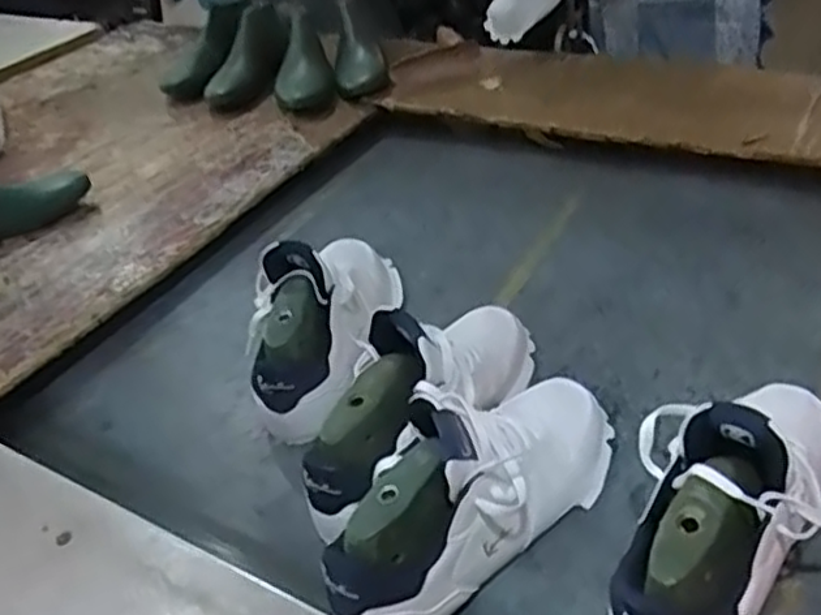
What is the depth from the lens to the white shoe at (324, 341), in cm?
82.5
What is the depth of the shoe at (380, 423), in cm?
69.3
